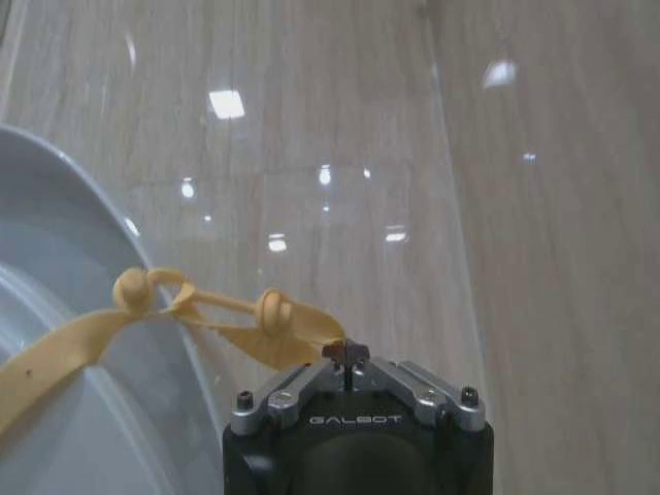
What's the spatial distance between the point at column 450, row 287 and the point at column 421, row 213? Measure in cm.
Best guess: 12.8 centimeters.

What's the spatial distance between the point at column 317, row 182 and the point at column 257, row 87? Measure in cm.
Best guess: 24.1 centimeters.

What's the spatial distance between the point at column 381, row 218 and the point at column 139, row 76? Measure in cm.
Best guess: 64.1 centimeters.

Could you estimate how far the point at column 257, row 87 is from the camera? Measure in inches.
31.1 inches.

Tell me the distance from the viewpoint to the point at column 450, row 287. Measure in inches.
Approximately 25.8 inches.

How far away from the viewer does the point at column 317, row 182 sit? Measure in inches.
Somewhere near 28.5 inches.

